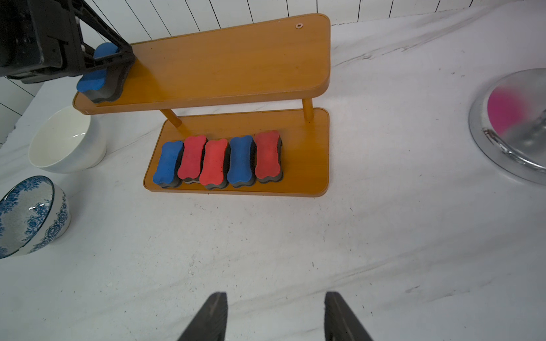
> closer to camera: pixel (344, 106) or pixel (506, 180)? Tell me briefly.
Pixel (506, 180) sits closer.
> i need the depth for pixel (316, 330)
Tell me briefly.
The depth is 23.7 centimetres.
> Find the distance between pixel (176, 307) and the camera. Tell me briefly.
Close to 27.9 centimetres.
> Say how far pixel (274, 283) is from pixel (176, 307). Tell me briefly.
It's about 12.9 centimetres.
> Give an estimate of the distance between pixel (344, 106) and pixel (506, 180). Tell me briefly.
I get 21.8 centimetres.
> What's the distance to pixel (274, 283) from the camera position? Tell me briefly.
It's about 26.7 centimetres away.
